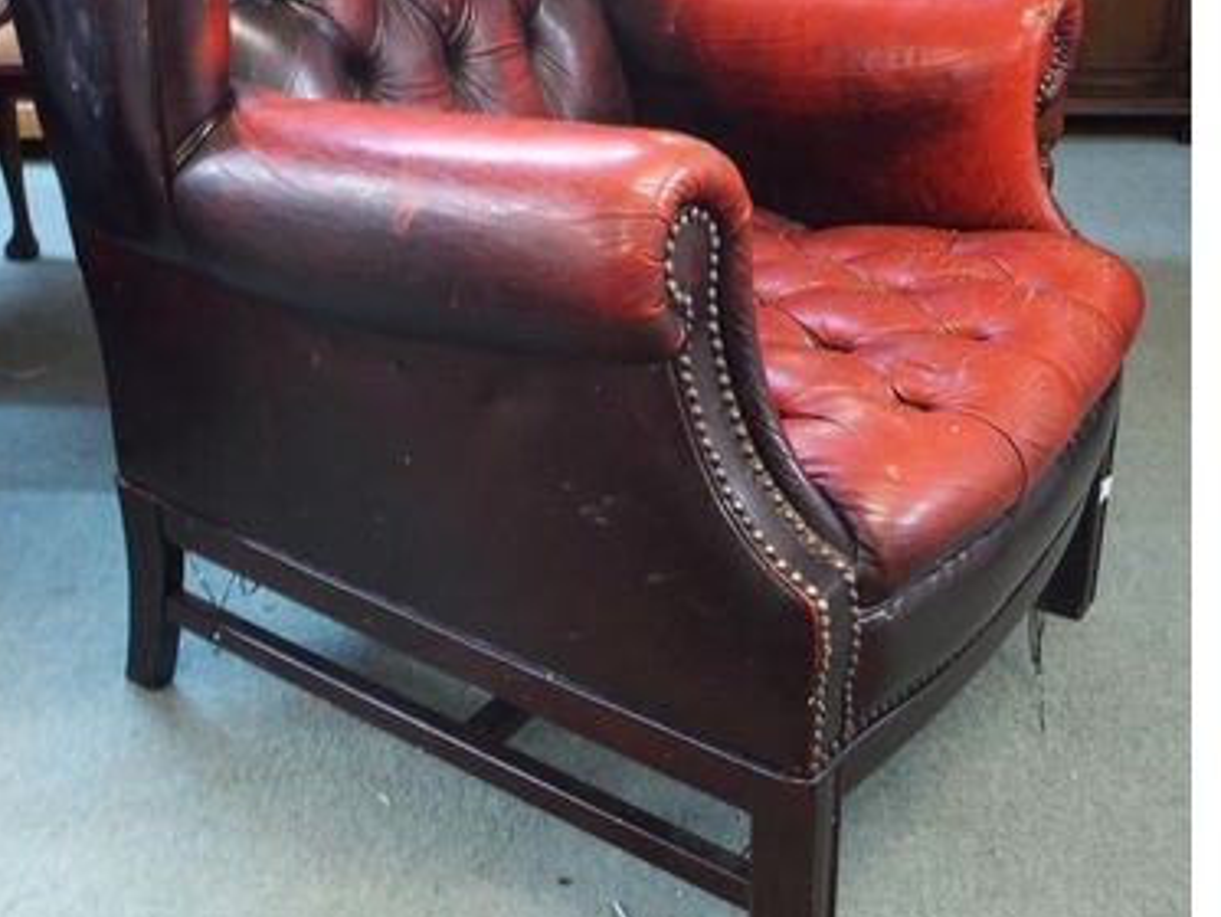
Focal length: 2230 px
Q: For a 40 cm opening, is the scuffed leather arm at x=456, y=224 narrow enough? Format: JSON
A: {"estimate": true}
